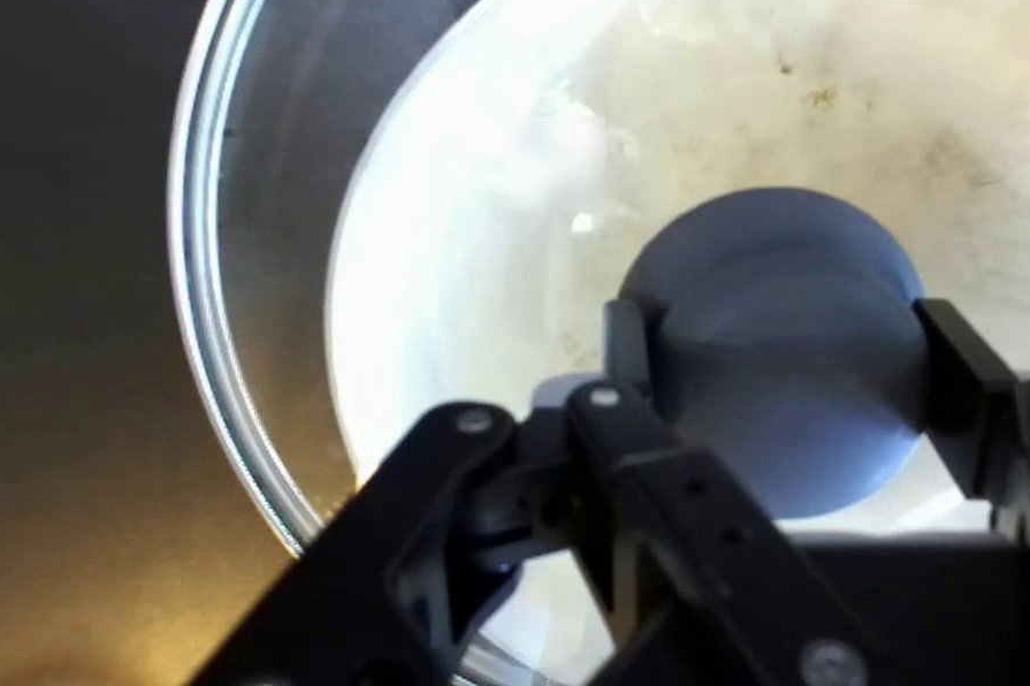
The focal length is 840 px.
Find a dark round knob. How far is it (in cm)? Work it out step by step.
Pixel: (790, 353)
Edge pixels: (663, 231), (913, 447)
Size in the image = √((913 - 663)² + (447 - 231)²) = 330 px
True size ≈ 6.0 cm
Depth = focal length · true size / size in the image = 840 · 6.0 / 330 = 15.3 cm
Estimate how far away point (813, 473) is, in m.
0.15
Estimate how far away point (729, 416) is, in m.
0.15
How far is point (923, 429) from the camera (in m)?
0.15
